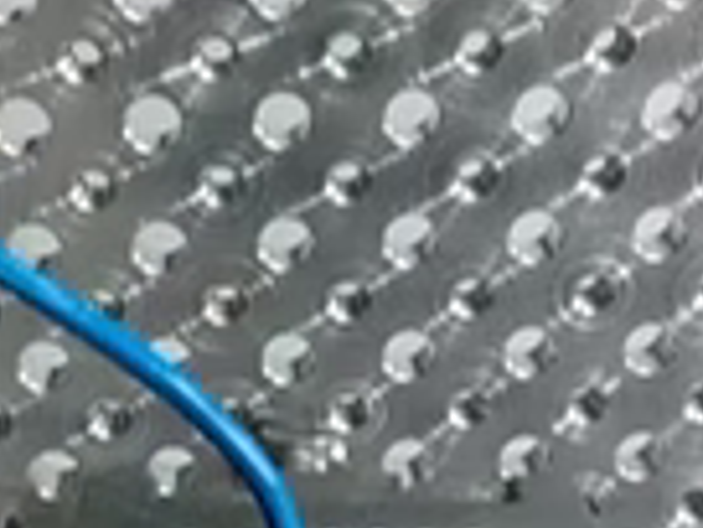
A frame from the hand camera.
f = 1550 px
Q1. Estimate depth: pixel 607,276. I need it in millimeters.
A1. 254 millimeters from the camera.

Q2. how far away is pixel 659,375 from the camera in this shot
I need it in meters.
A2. Around 0.259 meters.

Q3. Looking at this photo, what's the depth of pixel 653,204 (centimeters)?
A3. It's about 24.9 centimeters away.

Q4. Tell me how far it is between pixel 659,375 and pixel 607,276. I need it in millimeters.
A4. ~19 millimeters

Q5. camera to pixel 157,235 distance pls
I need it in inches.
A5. About 9.7 inches.

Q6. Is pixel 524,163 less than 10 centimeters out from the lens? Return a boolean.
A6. false

